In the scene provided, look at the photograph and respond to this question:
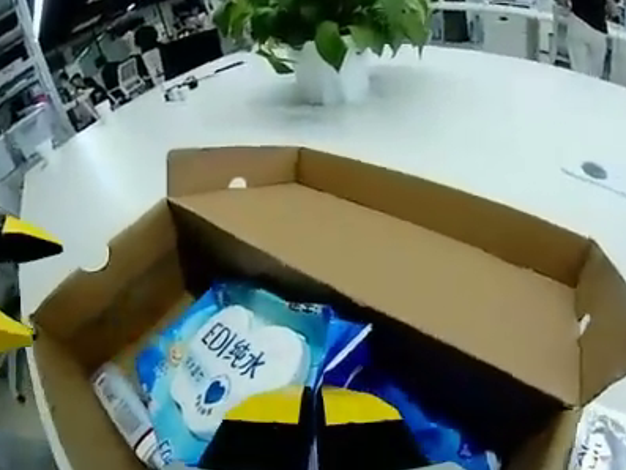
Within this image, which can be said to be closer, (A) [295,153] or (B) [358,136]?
(A) [295,153]

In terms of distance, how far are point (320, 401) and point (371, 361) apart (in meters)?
0.064

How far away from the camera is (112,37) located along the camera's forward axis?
432.8 cm

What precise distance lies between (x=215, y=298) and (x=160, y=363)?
54mm

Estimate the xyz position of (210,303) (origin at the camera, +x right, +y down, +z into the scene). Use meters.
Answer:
(-0.064, 0.043, 0.198)

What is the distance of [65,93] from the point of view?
3.939 meters

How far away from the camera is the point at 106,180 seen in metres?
0.576

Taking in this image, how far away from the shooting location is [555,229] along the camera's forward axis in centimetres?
19.6

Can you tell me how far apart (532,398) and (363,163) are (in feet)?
0.800

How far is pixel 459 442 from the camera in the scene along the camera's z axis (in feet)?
0.386

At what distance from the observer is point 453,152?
379mm

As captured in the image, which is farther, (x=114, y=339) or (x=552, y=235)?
(x=114, y=339)

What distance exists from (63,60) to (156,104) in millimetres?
5556

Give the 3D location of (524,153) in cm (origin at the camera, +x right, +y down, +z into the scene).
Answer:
(26.7, -10.4, 35.1)

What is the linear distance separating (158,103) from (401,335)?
1.165 metres

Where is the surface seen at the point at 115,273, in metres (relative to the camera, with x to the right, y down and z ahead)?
(-0.154, 0.030, 0.226)

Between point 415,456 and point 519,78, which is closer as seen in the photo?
point 415,456

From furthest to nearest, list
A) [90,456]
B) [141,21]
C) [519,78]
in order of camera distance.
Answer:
[141,21], [519,78], [90,456]

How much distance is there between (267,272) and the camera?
18.4 centimetres

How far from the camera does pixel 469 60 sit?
2.294ft

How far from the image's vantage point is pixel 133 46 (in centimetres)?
457.0

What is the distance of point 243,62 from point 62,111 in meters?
1.241

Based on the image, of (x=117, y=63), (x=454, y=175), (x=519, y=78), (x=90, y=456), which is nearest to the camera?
(x=90, y=456)
